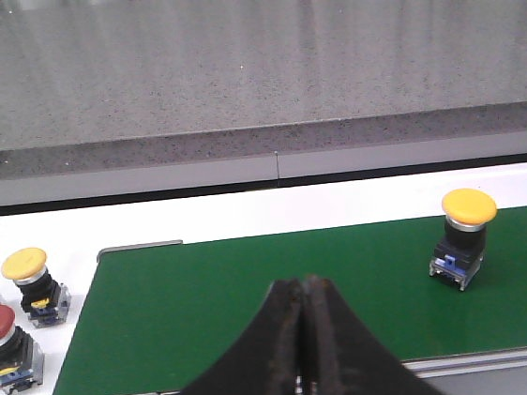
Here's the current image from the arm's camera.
In a mirrored copy of this image, which would be further left, the red button at (7, 314) or the yellow button at (470, 206)?
the yellow button
If a level laser beam moves downward across the image from its top, which of the red button at (7, 314) or the yellow button at (470, 206) does it cross first?
the yellow button
To make the centring error on the red button at (7, 314) worse, should the camera be rotated right or left?
right
